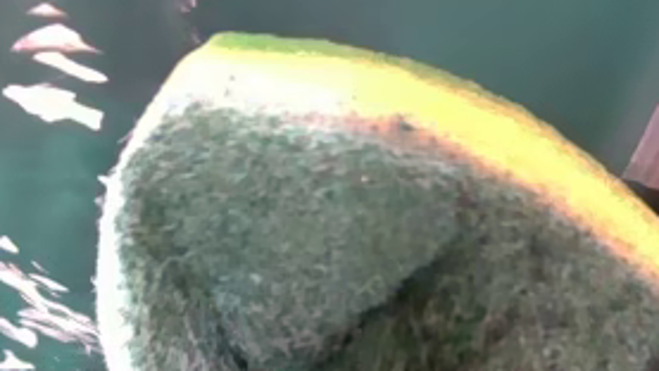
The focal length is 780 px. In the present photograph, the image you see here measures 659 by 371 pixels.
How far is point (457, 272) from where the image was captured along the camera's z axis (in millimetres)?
73

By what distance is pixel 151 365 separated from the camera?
7.4cm

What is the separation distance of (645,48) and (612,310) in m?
0.132

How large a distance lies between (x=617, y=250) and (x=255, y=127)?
0.035 meters

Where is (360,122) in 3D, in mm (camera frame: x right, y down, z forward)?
(3, -5, 69)

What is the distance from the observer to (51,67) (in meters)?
0.168

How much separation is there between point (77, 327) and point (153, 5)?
2.91 inches

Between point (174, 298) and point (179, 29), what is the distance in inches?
4.16

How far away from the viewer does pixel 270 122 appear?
0.070 metres

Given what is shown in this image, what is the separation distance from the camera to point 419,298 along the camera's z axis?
2.93 inches

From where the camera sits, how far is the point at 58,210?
173 mm

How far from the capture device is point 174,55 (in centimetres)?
17.1

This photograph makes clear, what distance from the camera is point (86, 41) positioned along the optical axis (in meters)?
0.168

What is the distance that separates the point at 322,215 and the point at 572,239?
0.91 inches

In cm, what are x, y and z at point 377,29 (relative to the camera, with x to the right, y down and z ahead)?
(1.1, -3.4, 17.6)

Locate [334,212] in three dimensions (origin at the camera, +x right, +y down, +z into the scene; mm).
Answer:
(0, 3, 73)

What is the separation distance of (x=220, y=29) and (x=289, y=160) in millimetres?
107

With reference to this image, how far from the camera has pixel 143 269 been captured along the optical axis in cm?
7.4
